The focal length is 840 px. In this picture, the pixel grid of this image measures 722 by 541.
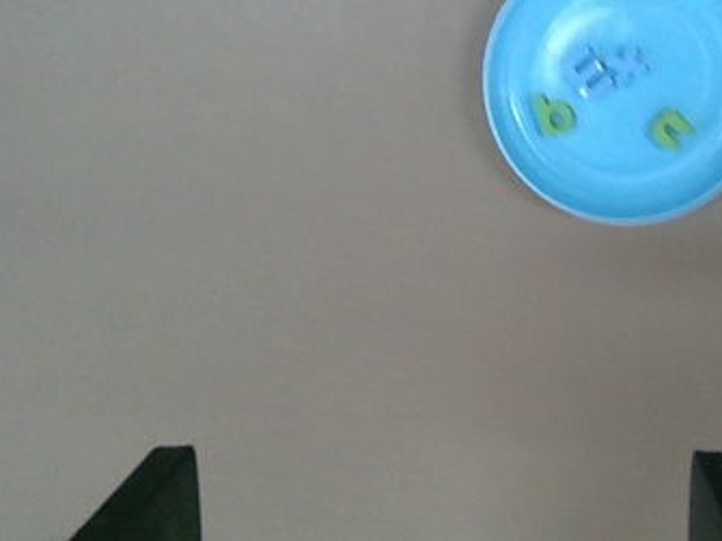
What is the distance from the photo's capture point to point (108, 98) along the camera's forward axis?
66.3cm

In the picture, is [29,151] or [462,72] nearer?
[462,72]

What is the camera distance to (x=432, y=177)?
2.041ft

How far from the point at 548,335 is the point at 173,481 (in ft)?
1.70

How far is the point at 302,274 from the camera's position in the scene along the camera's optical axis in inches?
26.30

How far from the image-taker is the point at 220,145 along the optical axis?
0.65 metres

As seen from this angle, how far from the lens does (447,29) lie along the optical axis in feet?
1.93

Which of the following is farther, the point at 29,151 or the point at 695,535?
the point at 29,151

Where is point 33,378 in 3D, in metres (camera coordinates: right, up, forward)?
(-0.264, -0.086, 0.748)

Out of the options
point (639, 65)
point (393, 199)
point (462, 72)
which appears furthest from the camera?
point (393, 199)

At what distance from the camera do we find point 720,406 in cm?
62.1

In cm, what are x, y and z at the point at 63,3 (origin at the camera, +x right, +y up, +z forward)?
(-22.1, 20.2, 64.9)

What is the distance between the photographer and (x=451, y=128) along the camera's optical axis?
608 mm

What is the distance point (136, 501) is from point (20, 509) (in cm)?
71.5

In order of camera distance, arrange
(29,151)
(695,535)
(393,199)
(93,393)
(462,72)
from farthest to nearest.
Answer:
1. (93,393)
2. (29,151)
3. (393,199)
4. (462,72)
5. (695,535)

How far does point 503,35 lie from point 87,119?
0.33 meters

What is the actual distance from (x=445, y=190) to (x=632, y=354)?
0.19 metres

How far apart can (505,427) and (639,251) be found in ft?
0.58

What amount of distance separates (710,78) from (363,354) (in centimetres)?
33.7

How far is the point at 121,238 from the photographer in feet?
2.28

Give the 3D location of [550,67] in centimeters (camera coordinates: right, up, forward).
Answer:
(13.5, 14.4, 57.4)

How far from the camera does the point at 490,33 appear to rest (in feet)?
1.91

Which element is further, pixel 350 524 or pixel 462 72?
pixel 350 524
